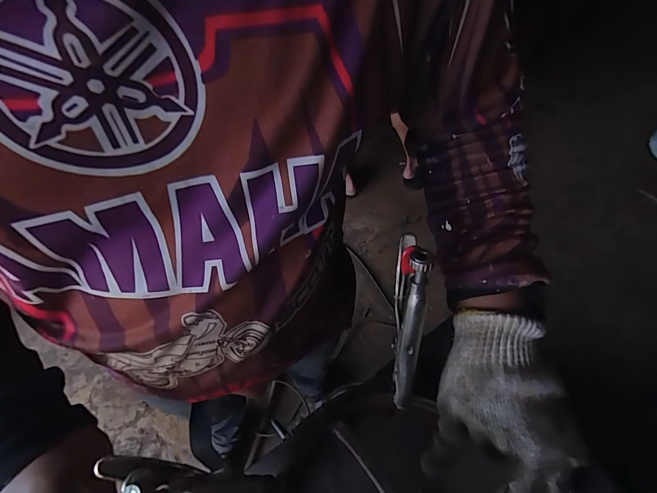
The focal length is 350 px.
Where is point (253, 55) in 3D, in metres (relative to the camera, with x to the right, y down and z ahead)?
(-0.035, -0.091, 0.166)

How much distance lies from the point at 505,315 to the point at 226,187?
223 millimetres

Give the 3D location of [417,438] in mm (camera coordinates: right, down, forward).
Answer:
(83, 178, 325)

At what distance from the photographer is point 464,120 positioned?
0.286 m

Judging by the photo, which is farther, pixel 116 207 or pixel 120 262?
pixel 120 262

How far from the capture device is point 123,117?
164 mm

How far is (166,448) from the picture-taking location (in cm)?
57.1

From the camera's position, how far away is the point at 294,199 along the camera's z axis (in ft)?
0.716

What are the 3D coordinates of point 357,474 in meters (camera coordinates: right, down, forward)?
(0.026, 0.208, 0.320)

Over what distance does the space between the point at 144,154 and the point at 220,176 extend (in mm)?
40

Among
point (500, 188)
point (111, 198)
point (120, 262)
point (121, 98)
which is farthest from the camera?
point (500, 188)

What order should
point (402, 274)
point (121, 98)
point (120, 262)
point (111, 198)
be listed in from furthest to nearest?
1. point (402, 274)
2. point (120, 262)
3. point (111, 198)
4. point (121, 98)

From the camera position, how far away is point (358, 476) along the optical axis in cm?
31.9

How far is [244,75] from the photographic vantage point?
0.170m

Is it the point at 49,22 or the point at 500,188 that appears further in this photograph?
the point at 500,188

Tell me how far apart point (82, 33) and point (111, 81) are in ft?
0.064

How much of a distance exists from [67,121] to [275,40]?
100 millimetres

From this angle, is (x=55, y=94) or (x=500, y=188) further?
(x=500, y=188)

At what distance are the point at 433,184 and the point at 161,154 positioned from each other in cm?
24.0

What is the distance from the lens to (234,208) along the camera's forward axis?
0.708 ft

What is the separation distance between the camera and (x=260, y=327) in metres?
0.266

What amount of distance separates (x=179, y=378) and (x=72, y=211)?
0.520 feet

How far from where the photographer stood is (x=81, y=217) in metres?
0.187
